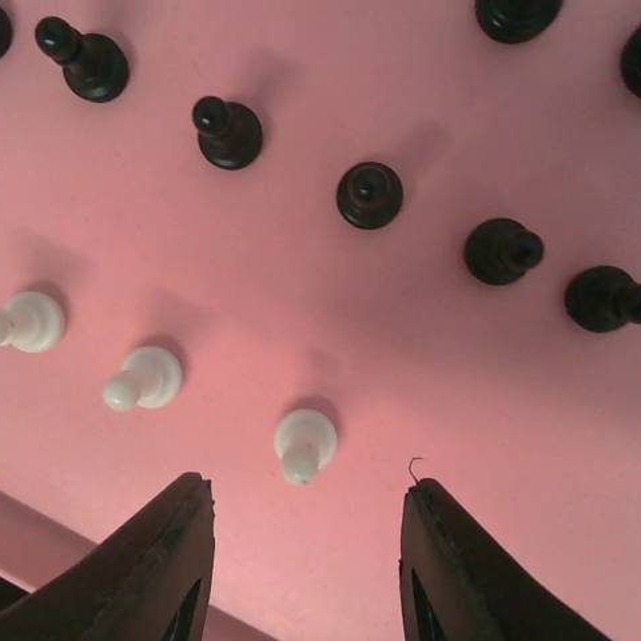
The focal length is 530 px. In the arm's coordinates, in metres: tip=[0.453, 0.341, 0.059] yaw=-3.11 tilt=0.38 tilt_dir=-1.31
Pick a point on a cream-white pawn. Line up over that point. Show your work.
Cream-white pawn: pixel (307, 440)
Going straight down, the gripper lands at: (320, 468)
Offset right in the picture ≈ -0.004 m
Offset up in the picture ≈ 0.003 m
Picture right, in the arm's axes = (cos(yaw), sin(yaw)) = (cos(-3.11), sin(-3.11)) = (-1.000, -0.032)
Picture up, in the arm's axes = (-sin(yaw), cos(yaw)) = (0.032, -1.000)
Move = offset right × picture right + offset up × picture up = -0.004 × (-1.000, -0.032) + 0.003 × (0.032, -1.000) = (0.004, -0.003) m
Target = tip + move = (0.453, 0.341) + (0.004, -0.003) = (0.457, 0.338) m
Length of the move = √(0.004² + (-0.003)²) = 0.005 m
Already lined up (within 0.02 m)? 0.005 < 0.02, so yes
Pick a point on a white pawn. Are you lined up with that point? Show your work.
White pawn: pixel (150, 379)
Going straight down, the gripper lands at: (320, 468)
Offset right in the picture ≈ -0.041 m
Offset up in the picture ≈ 0.017 m
Picture right, in the arm's axes = (cos(yaw), sin(yaw)) = (cos(-3.11), sin(-3.11)) = (-1.000, -0.032)
Picture up, in the arm's axes = (-sin(yaw), cos(yaw)) = (0.032, -1.000)
Move = offset right × picture right + offset up × picture up = -0.041 × (-1.000, -0.032) + 0.017 × (0.032, -1.000) = (0.042, -0.016) m
Target = tip + move = (0.453, 0.341) + (0.042, -0.016) = (0.495, 0.325) m
Length of the move = √(0.042² + (-0.016)²) = 0.045 m
Lined up (within 0.02 m)? 0.045 ≥ 0.02, so no
